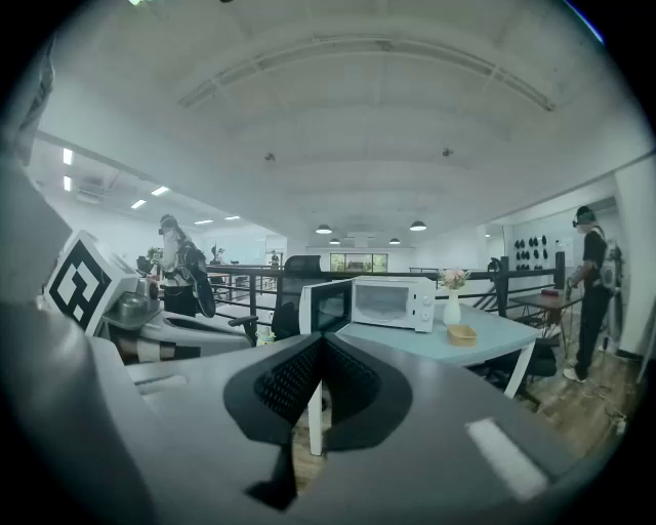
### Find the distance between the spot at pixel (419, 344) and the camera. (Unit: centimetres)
54.3 centimetres

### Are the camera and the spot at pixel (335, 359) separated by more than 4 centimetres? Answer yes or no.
yes

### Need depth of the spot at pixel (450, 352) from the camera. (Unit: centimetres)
44.6 centimetres

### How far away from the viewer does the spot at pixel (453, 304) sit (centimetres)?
68.2 centimetres

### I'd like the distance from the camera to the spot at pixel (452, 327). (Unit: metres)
0.576 metres

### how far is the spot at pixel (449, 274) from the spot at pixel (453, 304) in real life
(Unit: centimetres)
16.3 centimetres

